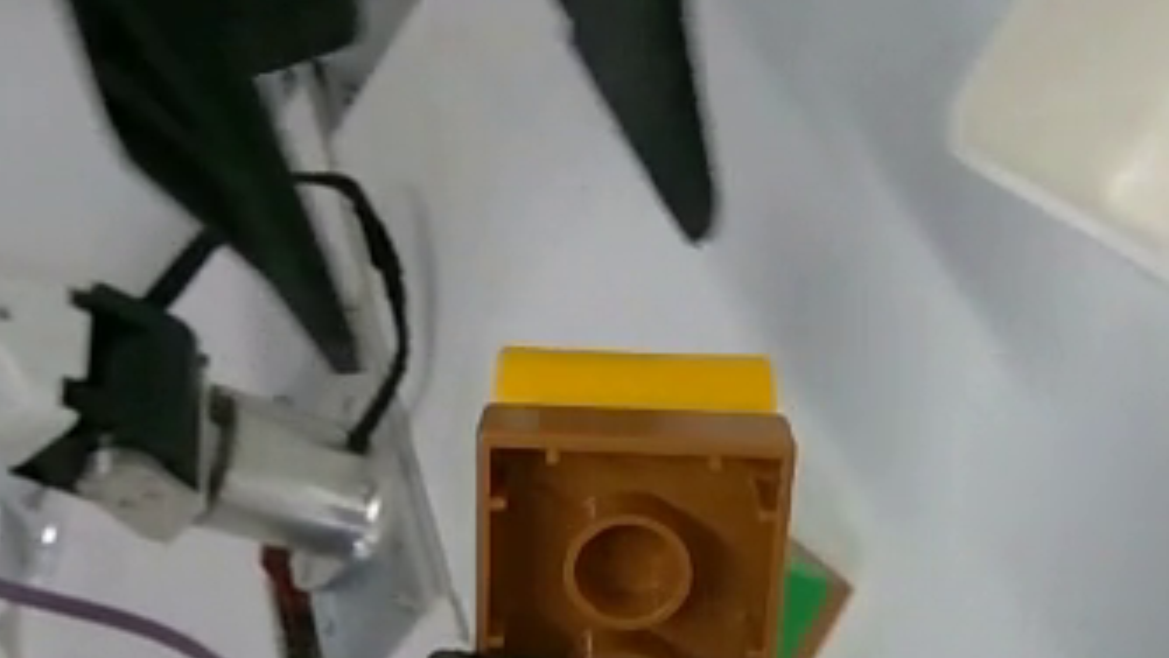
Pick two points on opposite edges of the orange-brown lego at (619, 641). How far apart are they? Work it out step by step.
Actual span ~ 3.0 cm
Edge pixels: (480, 637), (770, 647)
Apparent span = sqrt((770 - 480)**2 + (647 - 637)**2) = 290 px
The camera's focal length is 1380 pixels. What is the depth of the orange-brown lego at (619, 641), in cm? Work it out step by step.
Depth = focal length * actual span / apparent span = 1380 * 3.0 / 290 = 14.3 cm
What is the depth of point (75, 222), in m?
0.933
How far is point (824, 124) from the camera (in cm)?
47.0
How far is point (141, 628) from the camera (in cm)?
78.2
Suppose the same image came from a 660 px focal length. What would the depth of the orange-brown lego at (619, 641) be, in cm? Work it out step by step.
Depth = focal length * actual span / apparent span = 660 * 3.0 / 290 = 6.8 cm
